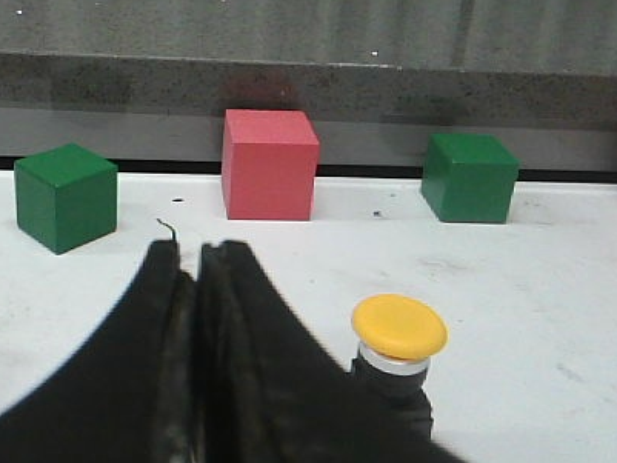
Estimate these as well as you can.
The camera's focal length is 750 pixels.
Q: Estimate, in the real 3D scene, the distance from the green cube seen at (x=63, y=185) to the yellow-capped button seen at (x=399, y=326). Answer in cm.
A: 23.1 cm
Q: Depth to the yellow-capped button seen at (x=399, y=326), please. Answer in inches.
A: 12.2 in
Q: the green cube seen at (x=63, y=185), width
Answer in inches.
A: 2.5 in
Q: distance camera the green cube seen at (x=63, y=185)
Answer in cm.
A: 46.3 cm
